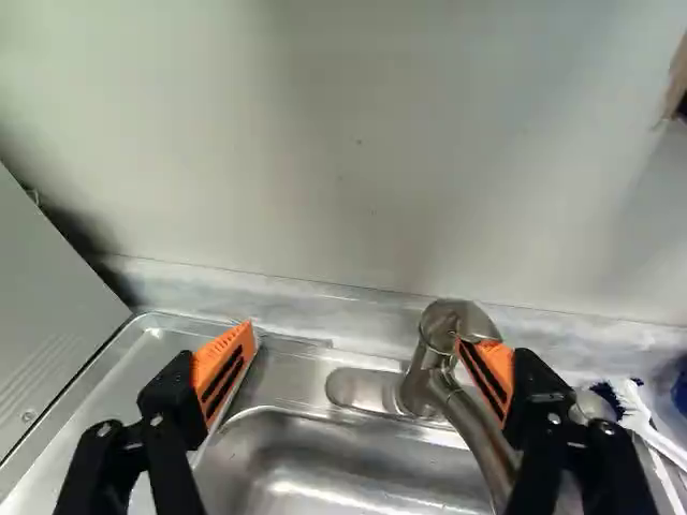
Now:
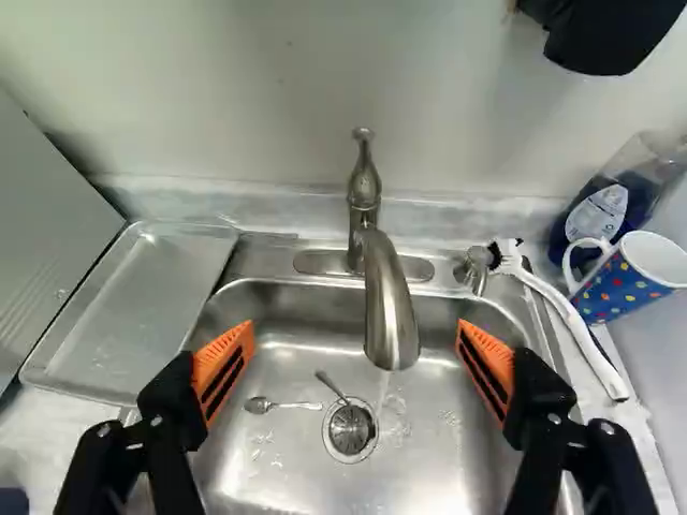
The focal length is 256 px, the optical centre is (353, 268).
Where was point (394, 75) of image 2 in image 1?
[491, 181]
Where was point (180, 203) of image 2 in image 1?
[198, 295]
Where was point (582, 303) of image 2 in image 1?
out of view
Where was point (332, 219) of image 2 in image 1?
[378, 328]
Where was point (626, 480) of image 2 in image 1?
on the gripper
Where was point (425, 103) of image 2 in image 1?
[526, 213]
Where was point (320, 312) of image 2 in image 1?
[354, 455]
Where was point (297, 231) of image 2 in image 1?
[333, 337]
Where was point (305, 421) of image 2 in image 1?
out of view
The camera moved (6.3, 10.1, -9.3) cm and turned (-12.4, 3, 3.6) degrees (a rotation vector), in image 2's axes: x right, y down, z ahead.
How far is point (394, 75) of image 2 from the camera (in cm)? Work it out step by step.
In image 1: (491, 181)
Lens distortion: small
Corrected for the turn = (491, 181) rotated by (12.4, -3, -3.6) degrees = (480, 107)
Disparity in x = 480 - 394 = 86 px
Pixels from centre = 480 - 353 = 127 px
Depth = (focal length × move right - pixels from centre × move ahead) / disparity = (256 × 6.3 - 127 × (-9.3)) / 86 = (1612.8 - (-1181.1)) / 86 = 2793.9 / 86 = 32.5 cm
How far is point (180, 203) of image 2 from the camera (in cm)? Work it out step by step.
In image 1: (198, 295)
Lens distortion: small
Corrected for the turn = (198, 295) rotated by (12.4, -3, -3.6) degrees = (180, 250)
Disparity in y = 250 - 203 = 47 px
Pixels from centre = 250 - 268 = -18 px
Depth = (focal length × move down - pixels from centre × move ahead) / disparity = (256 × 10.1 - (-18) × (-9.3)) / 47 = (2585.6 - 167.4) / 47 = 2418.2 / 47 = 51.5 cm
